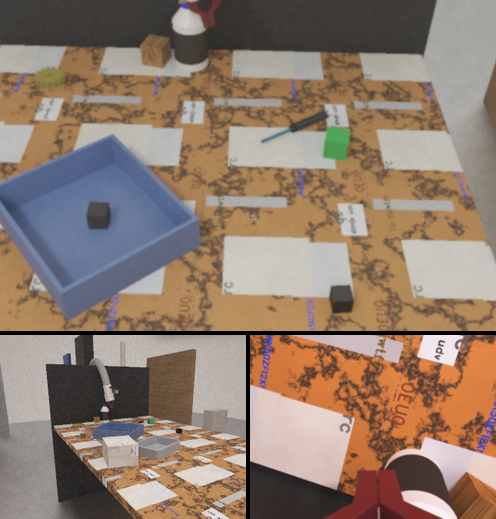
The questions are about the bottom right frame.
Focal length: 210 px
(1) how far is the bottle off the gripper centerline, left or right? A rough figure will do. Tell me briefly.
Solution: Roughly 4 cm to the right.
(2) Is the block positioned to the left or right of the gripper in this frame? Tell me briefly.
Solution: Looks like right.
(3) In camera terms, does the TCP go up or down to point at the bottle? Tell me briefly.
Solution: In the picture, down.
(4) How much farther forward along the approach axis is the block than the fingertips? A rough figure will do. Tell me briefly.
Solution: Something like 5 cm.
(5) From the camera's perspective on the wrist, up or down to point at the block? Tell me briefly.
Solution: In the picture, down.
